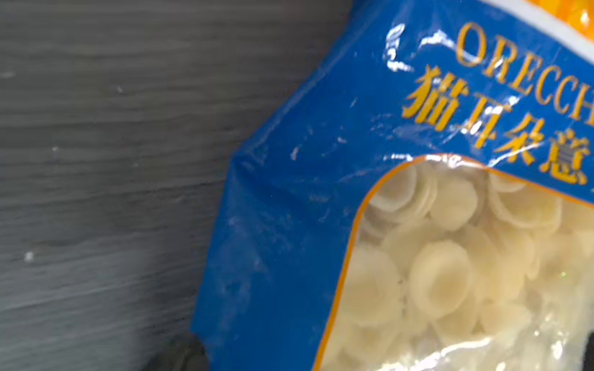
How far away from the viewer does the spot at (29, 111) sit? Round it.
Answer:
15 centimeters
If you measured straight from the spot at (29, 111) to the spot at (71, 233) with a ruler, what would you get? Round it.
Answer:
3 centimeters
Tell me which of the spot at (403, 28) and the spot at (63, 136) sits nearer to the lens.
Answer:
The spot at (403, 28)
Please compute the straight-line distance between the spot at (116, 212) and the spot at (403, 28). Round it.
Answer:
10 centimeters
